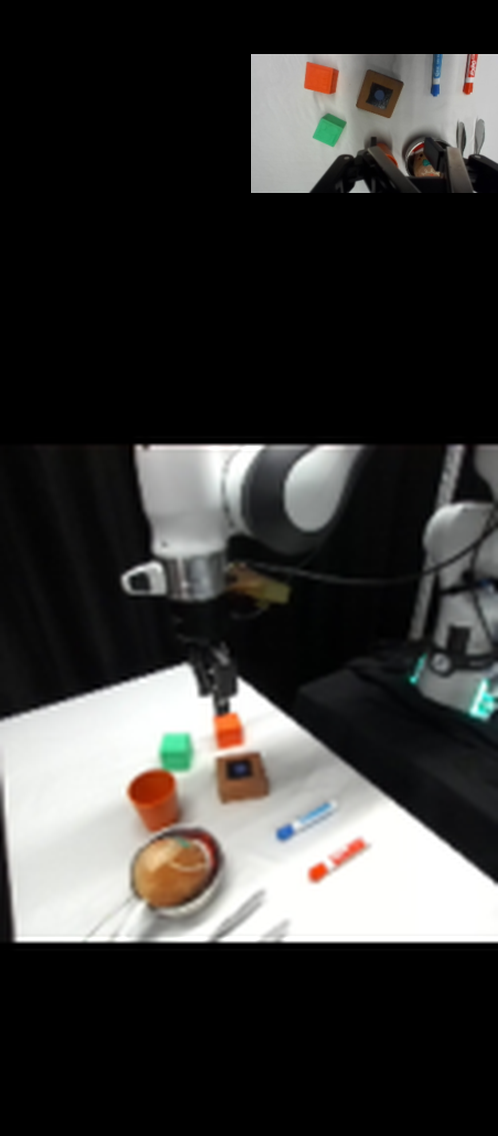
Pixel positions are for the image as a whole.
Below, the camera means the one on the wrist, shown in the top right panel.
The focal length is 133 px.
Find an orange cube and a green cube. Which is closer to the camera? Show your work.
Orange cube: at (321, 77), depth ≈ 28.9 cm
Green cube: at (328, 129), depth ≈ 32.1 cm
Compare the depths: 28.9 < 32.1
Closer to the camera: orange cube
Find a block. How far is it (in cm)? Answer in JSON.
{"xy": [380, 94], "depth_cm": 31.5}
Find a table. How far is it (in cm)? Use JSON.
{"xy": [284, 143], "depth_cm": 38.4}
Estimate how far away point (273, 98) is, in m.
0.348
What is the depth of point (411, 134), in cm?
38.4
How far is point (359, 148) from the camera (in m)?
0.393
